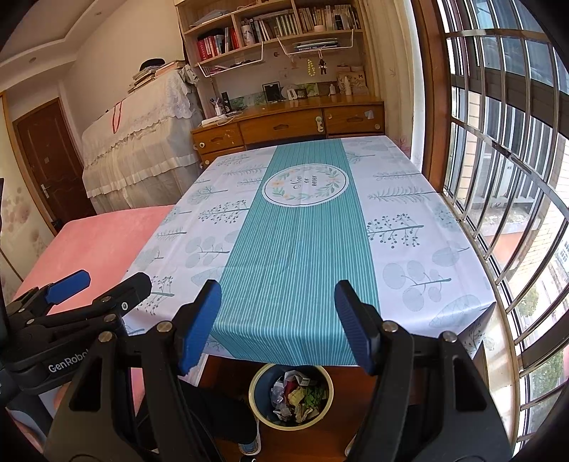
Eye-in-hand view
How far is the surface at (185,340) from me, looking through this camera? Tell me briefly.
Looks like 73 millimetres.
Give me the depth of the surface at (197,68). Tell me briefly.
That's 1253 millimetres.
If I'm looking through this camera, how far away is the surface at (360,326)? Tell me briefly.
Approximately 82 millimetres.
